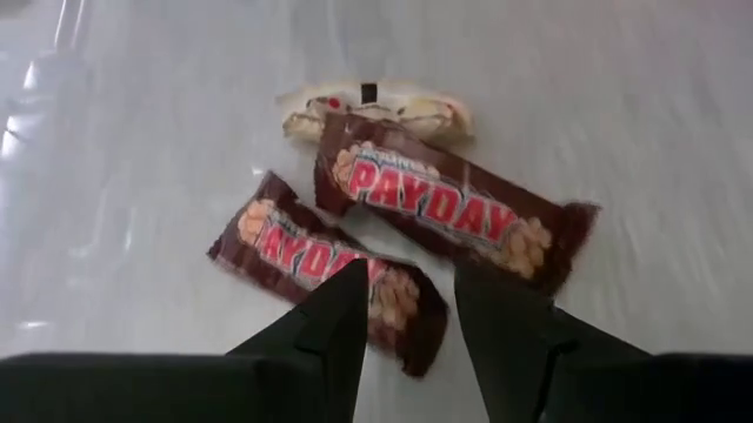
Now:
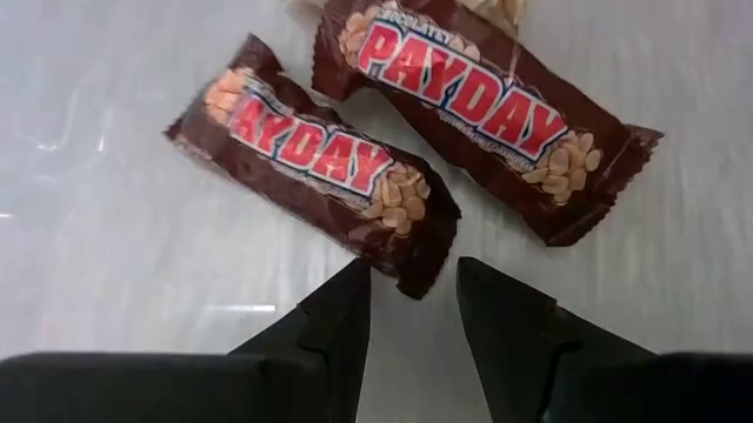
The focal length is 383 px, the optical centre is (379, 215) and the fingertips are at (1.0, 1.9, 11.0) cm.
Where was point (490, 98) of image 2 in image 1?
[453, 204]
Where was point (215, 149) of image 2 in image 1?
[248, 266]
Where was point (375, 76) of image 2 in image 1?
[363, 200]
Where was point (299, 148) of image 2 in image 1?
[313, 264]
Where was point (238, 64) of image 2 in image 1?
[262, 195]
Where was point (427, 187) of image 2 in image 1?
[416, 288]
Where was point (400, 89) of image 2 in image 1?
[384, 206]
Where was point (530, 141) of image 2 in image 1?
[491, 231]
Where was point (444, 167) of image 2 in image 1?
[431, 255]
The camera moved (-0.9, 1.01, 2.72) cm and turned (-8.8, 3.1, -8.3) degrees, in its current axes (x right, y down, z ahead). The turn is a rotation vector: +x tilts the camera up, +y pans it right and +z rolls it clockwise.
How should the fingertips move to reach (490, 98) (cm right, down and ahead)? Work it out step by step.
Match in image 1: (453, 204)
Lens distortion: small
With the camera's turn undone = (453, 204) rotated by (8.8, -3.1, 8.3) degrees = (438, 154)
Disparity in y = 154 - 98 = 56 px
Pixels from centre = 154 - 215 = -61 px
Depth = (focal length * move down - pixels from centre * move ahead) / disparity = (383 * 1.01 - (-61) * 2.72) / 56 = (386.83 - (-165.92)) / 56 = 552.75 / 56 = 9.9 cm
Right of the camera = (x - centre x) * depth / focal length = (490 - 379) * 9.9 / 383 = 2.9 cm
Down from the camera = (y - centre y) * depth / focal length = (98 - 215) * 9.9 / 383 = -3.0 cm
Offset = (right, down, depth) - fingertips = (2.9, -3.0, 9.9) - (1.0, 1.9, 11.0) = (1.9, -4.9, -1.1) cm
Is that point where the fingertips would close? no
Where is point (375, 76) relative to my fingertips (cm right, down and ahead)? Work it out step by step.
Match in image 1: (363, 200)
Lens distortion: small
With the camera's turn undone = (363, 200) rotated by (8.8, -3.1, 8.3) degrees = (348, 137)
Disparity in y = 137 - 76 = 61 px
Pixels from centre = 137 - 215 = -78 px
Depth = (focal length * move down - pixels from centre * move ahead) / disparity = (383 * 1.01 - (-78) * 2.72) / 61 = (386.83 - (-212.16)) / 61 = 598.99 / 61 = 9.8 cm
Right of the camera = (x - centre x) * depth / focal length = (375 - 379) * 9.8 / 383 = -0.1 cm
Down from the camera = (y - centre y) * depth / focal length = (76 - 215) * 9.8 / 383 = -3.6 cm
Offset = (right, down, depth) - fingertips = (-0.1, -3.6, 9.8) - (1.0, 1.9, 11.0) = (-1.1, -5.5, -1.2) cm
Is that point where the fingertips would close? no
